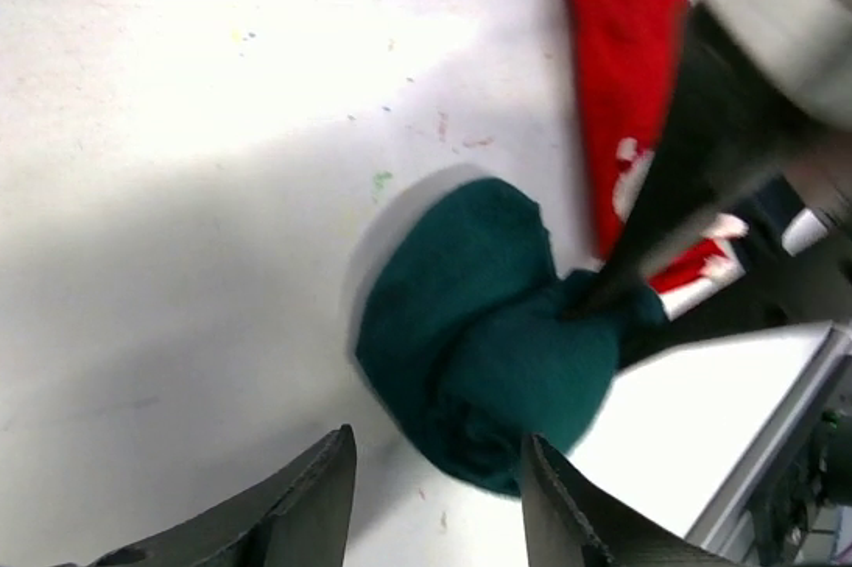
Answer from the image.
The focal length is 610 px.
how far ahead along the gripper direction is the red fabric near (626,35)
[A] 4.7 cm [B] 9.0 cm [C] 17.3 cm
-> [C]
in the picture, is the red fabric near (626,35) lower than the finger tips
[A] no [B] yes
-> [A]
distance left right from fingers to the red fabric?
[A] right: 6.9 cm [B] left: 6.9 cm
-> [A]
